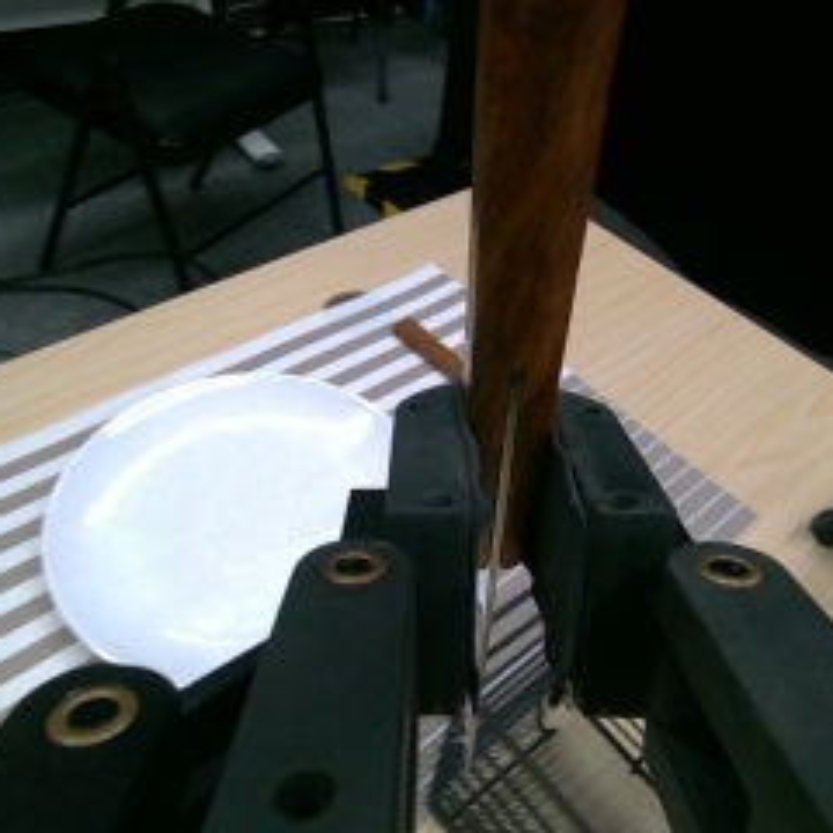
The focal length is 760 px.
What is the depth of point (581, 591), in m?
0.080
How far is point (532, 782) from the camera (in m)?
0.330
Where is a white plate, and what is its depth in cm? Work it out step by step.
Position in the image: (206, 487)
Endpoints: (93, 646), (299, 379)
Apparent size = √((299 - 93)² + (646 - 379)²) = 337 px
True size ≈ 18.7 cm
Depth = focal length · true size / apparent size = 760 · 18.7 / 337 = 42.2 cm
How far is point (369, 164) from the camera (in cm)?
191.3
